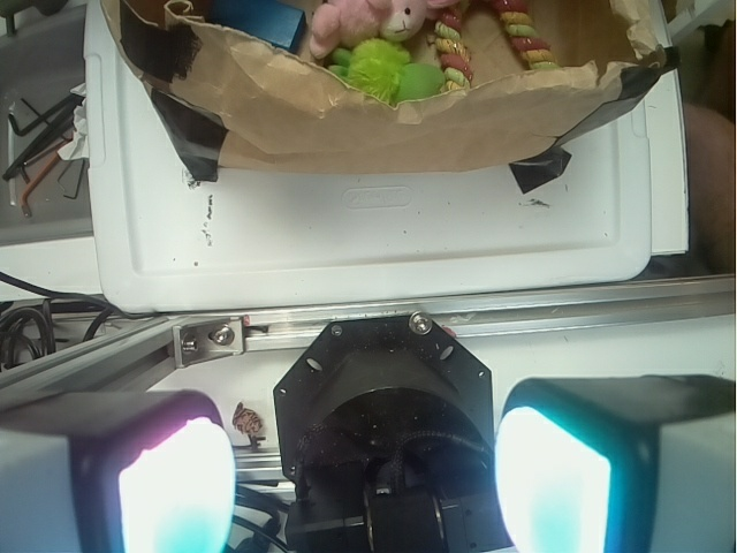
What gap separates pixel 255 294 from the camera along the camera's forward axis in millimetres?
299

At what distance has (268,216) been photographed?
0.964 feet

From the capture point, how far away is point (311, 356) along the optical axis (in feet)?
0.960

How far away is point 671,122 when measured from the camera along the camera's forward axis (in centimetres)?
28.4

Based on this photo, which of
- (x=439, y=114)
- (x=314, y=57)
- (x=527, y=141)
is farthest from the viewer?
(x=314, y=57)

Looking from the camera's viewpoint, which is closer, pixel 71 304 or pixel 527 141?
pixel 527 141

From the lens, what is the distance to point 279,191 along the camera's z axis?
0.956 ft

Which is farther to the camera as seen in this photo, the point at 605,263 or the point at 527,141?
the point at 605,263

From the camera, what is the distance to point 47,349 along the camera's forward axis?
1.082 ft

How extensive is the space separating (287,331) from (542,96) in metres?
0.236

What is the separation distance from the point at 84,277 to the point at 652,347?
0.491 m

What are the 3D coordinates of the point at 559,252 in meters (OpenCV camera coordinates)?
(0.161, -0.023, 0.287)

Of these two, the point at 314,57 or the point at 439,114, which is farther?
the point at 314,57

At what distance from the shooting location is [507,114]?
0.511ft

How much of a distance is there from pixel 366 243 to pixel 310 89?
0.160m

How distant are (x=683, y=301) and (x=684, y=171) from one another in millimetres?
107

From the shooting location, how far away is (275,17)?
251 mm

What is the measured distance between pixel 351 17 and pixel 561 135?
14.7 centimetres

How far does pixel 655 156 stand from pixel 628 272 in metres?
0.098

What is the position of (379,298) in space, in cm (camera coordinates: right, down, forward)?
(2.3, 1.2, 29.5)

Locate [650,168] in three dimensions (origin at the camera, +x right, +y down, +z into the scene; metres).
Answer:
(0.238, -0.091, 0.283)

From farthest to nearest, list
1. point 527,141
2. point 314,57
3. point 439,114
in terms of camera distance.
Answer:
point 314,57, point 527,141, point 439,114

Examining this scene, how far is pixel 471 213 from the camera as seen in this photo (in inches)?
11.32
